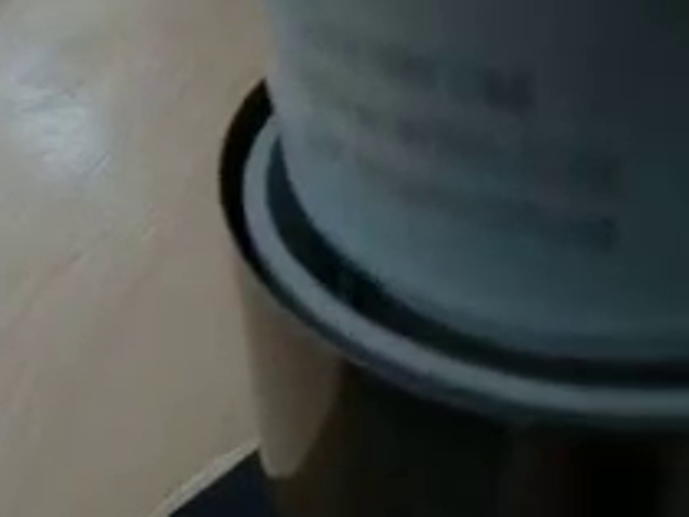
Need depth of point (199, 330) from the camera. Reply in plain English. Answer: 175mm or so.
what is distance of point (463, 311) to the camera
Reply in plain English. Answer: Somewhere near 58mm.
Which lies at the greater depth: point (192, 311) or point (321, 179)? Reply in plain English. Answer: That's point (192, 311).
If I'm looking through this camera, how far away is point (614, 107)? Reply in plain English. Answer: The depth is 49mm.
Distance from point (182, 403) to point (463, 311)? Reply in plain English. Answer: Around 109mm, point to point.
camera to point (182, 403) distance pls
Reply in plain English. Answer: About 161mm from the camera.
